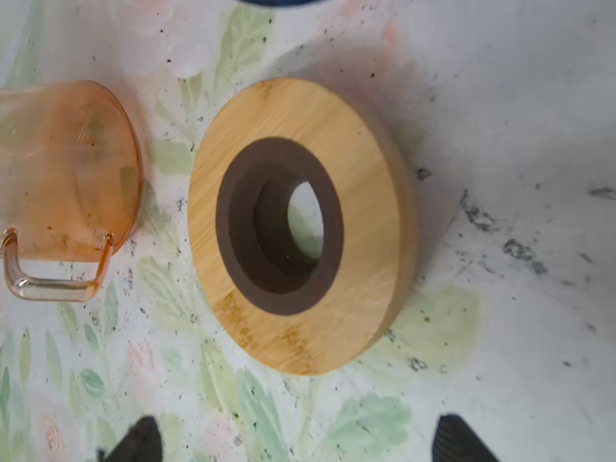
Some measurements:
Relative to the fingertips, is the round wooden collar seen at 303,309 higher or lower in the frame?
higher

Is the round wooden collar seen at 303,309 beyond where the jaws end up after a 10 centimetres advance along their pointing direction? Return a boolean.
false

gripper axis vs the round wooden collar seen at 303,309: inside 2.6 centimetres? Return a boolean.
true

